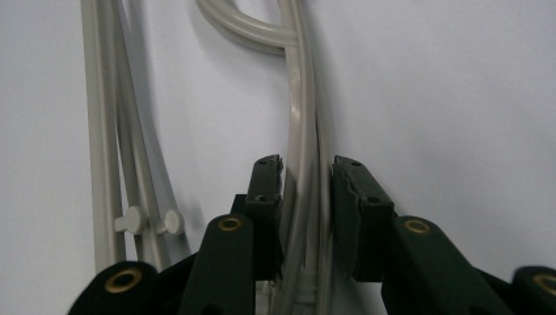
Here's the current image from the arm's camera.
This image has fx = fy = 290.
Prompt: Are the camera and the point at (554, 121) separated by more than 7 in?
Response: no

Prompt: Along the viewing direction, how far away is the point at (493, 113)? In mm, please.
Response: 114 mm

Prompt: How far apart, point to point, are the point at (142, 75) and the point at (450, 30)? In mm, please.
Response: 155 mm

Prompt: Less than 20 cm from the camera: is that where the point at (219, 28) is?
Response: yes

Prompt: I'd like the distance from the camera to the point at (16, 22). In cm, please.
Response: 18.7 cm

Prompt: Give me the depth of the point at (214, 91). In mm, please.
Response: 141 mm

